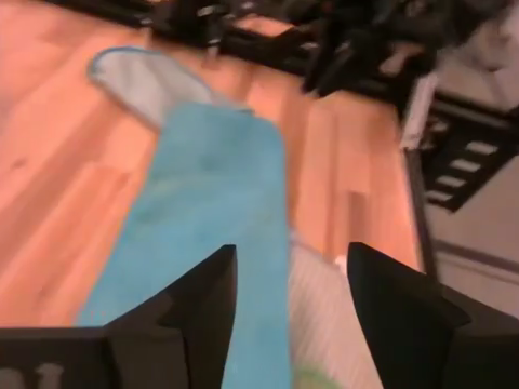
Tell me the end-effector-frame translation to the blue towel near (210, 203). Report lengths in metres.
left by 0.060, then down by 0.072, then forward by 0.237
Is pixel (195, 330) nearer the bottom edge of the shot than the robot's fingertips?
yes
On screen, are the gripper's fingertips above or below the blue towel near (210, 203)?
below
